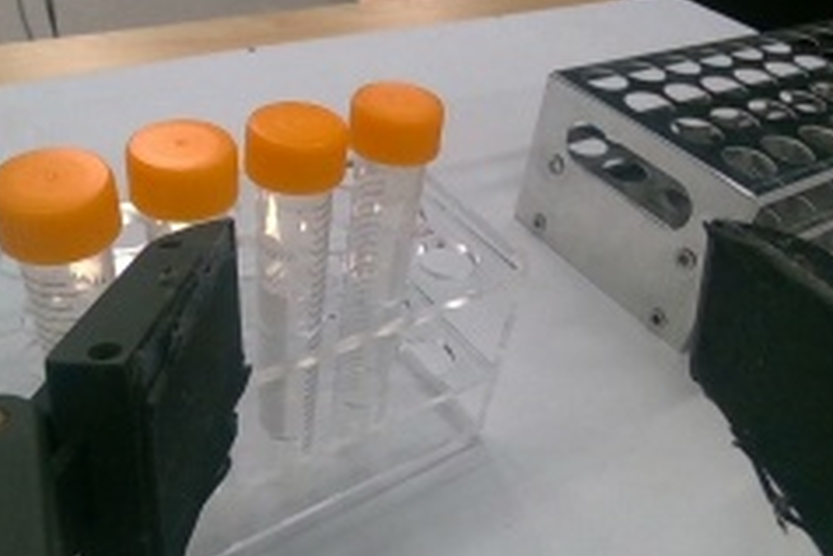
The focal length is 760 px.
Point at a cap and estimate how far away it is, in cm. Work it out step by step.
Position in the image: (183, 148)
Edges: (127, 169), (236, 169)
Size in the image = 236 - 127 = 109 px
Physical size ≈ 1.9 cm
Distance from the camera = focal length * physical size / size in the image = 760 * 1.9 / 109 = 13.2 cm
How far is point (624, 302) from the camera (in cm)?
31.1
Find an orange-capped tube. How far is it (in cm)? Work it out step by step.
Position in the image: (50, 190)
Edges: (14, 258), (120, 223)
Size in the image = sqrt((120 - 14)^2 + (258 - 223)^2) = 112 px
Physical size ≈ 1.8 cm
Distance from the camera = focal length * physical size / size in the image = 760 * 1.8 / 112 = 12.2 cm
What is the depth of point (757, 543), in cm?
23.0
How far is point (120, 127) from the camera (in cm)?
38.1
